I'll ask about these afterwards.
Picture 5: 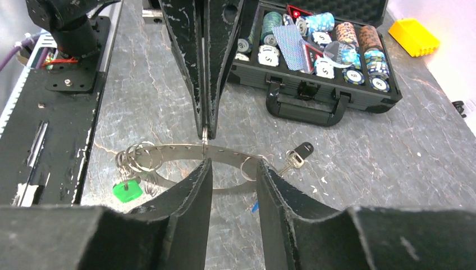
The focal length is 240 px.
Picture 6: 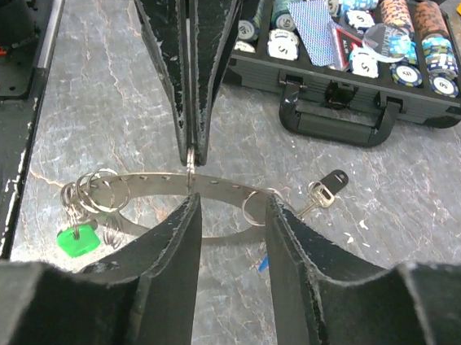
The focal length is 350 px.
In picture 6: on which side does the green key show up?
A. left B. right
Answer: A. left
